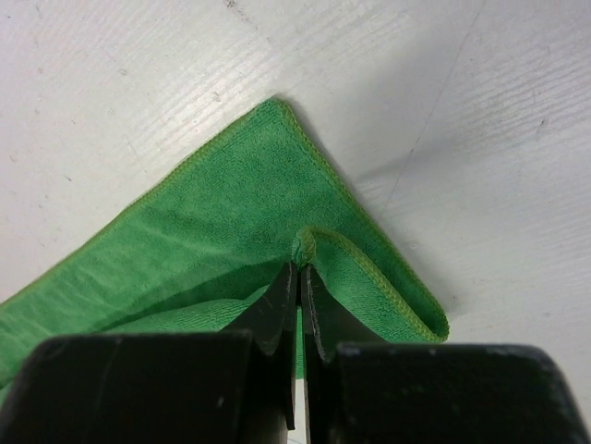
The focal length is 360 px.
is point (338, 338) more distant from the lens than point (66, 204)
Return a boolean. false
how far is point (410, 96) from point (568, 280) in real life ~11.8 cm
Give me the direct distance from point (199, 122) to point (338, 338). ~14.3 cm
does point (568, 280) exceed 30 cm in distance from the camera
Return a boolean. false
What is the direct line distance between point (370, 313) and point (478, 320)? ~6.4 cm
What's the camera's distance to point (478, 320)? ~20.1 cm
